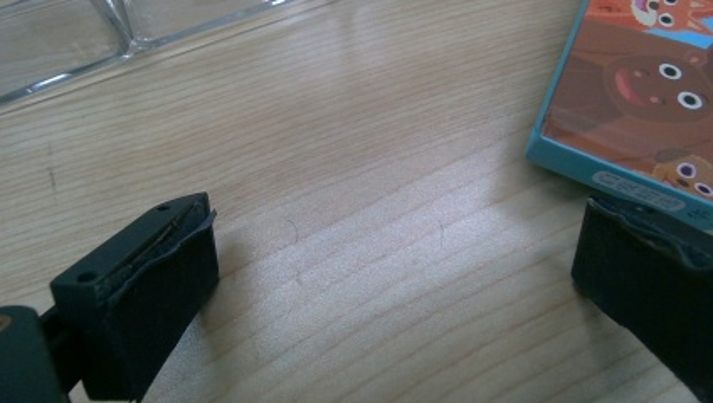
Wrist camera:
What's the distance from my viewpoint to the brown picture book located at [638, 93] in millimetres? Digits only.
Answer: 94
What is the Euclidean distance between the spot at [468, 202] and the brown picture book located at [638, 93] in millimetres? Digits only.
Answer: 51
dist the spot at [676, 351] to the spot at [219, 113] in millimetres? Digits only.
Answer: 126
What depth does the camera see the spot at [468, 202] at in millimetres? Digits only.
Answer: 104
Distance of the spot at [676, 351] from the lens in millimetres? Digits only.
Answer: 62
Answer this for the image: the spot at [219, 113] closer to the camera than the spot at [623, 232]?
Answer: No.
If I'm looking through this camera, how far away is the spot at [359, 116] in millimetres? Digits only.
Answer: 117
